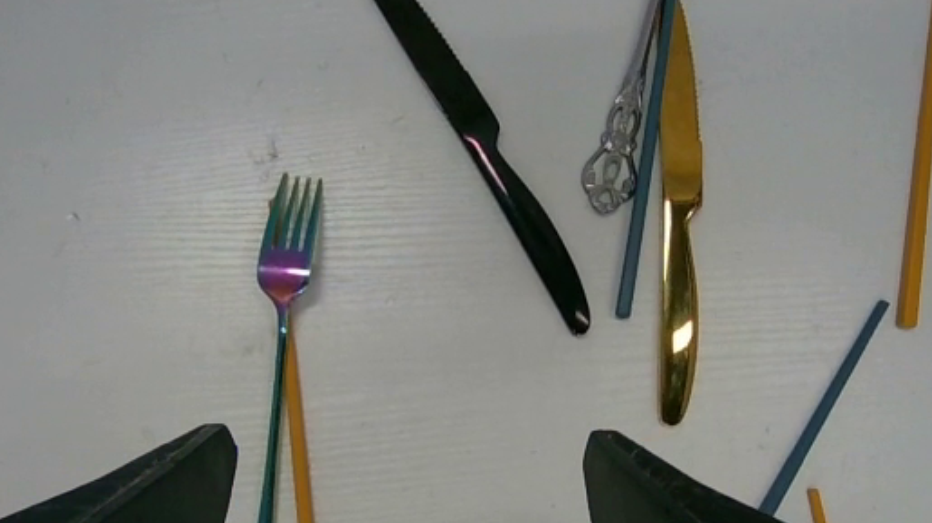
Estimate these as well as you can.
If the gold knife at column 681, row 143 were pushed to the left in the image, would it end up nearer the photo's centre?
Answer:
yes
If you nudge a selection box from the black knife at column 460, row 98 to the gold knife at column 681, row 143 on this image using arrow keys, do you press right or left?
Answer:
right
